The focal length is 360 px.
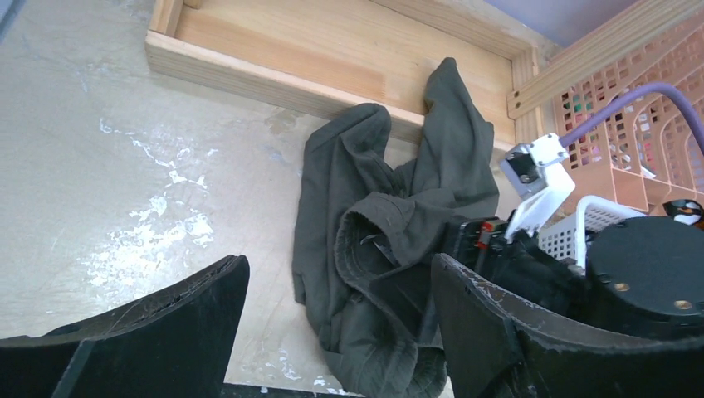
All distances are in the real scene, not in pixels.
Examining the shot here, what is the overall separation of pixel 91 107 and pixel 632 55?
2.504 feet

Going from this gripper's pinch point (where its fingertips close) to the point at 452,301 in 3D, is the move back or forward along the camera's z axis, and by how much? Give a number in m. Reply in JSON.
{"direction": "back", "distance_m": 0.030}

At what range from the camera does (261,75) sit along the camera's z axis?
403 millimetres

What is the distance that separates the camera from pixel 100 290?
1.119 feet

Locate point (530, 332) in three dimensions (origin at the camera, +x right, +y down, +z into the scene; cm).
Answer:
(3.4, 2.5, 6.9)

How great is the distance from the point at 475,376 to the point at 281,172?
37.6 centimetres

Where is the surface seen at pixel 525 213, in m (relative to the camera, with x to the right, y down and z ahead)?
(0.122, 0.008, 0.256)

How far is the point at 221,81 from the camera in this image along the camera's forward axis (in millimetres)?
416

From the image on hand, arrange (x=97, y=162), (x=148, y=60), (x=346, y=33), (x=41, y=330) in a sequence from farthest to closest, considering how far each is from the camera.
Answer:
(x=346, y=33) → (x=148, y=60) → (x=97, y=162) → (x=41, y=330)

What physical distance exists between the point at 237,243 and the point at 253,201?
5.2 centimetres

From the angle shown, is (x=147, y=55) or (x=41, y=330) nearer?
(x=41, y=330)

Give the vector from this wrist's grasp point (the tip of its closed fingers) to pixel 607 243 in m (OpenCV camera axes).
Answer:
(0.137, -0.004, 0.035)

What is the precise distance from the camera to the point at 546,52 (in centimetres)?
73.0

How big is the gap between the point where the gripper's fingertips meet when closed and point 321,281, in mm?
262

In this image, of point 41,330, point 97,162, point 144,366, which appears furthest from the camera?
point 97,162

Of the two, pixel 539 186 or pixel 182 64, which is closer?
pixel 539 186

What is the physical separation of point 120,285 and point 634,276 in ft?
1.347

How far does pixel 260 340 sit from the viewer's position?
389 millimetres

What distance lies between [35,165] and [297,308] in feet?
0.981

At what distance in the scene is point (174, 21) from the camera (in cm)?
40.0

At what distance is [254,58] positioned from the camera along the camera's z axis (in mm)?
456

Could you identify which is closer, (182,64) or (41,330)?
(41,330)

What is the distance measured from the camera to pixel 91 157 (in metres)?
0.363

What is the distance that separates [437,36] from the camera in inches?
23.55

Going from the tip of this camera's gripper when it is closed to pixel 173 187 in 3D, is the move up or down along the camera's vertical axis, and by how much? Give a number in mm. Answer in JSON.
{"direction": "up", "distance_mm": 41}

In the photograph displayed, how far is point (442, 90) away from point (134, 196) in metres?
0.411

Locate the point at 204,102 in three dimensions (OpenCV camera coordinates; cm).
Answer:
(-18.1, -11.9, 42.2)
